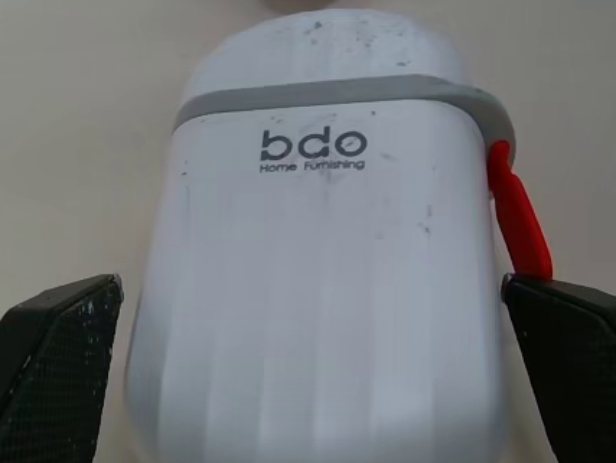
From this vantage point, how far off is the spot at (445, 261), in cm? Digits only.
8.9
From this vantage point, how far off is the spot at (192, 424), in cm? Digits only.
7.7
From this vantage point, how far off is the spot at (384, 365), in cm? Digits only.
7.9
